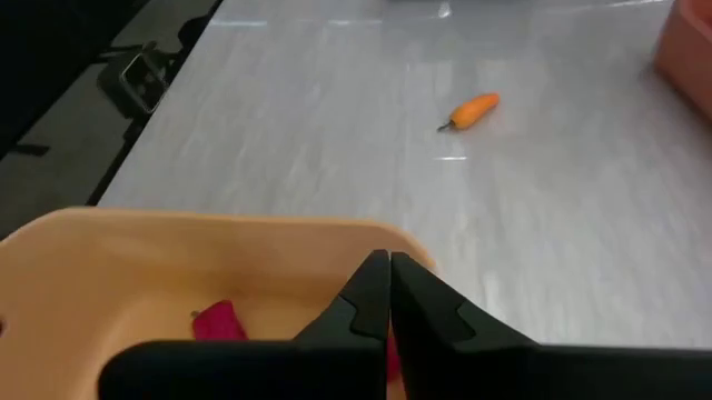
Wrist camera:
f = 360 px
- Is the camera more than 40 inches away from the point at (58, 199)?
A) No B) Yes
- B
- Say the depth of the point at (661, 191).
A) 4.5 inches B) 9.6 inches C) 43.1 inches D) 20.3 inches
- B
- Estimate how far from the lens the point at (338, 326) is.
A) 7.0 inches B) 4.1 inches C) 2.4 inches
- C
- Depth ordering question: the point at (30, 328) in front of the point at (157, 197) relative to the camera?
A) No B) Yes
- B
